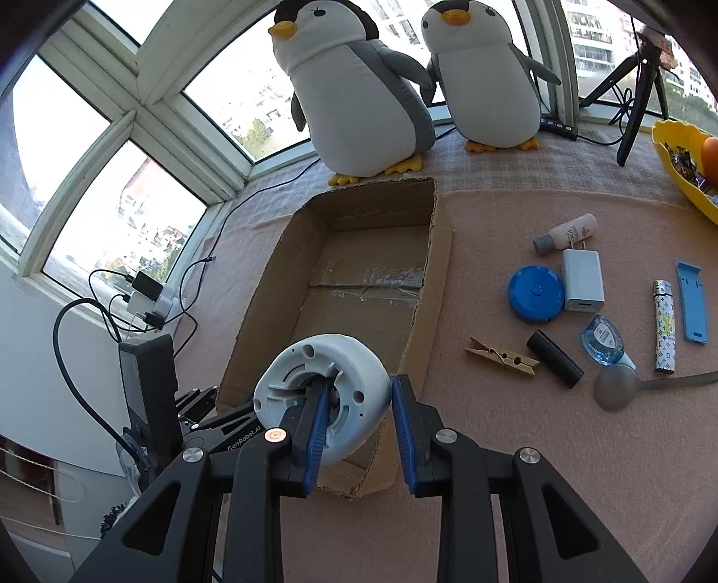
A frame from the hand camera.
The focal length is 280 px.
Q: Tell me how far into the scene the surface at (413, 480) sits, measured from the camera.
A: About 6.3 cm.
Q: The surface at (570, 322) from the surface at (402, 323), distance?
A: About 14.9 cm.
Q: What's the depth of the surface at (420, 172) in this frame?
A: About 33.3 cm.
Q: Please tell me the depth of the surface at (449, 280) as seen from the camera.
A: About 24.6 cm.
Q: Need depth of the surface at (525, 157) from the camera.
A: About 26.4 cm.
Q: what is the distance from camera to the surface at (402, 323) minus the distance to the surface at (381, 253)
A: About -4.5 cm.
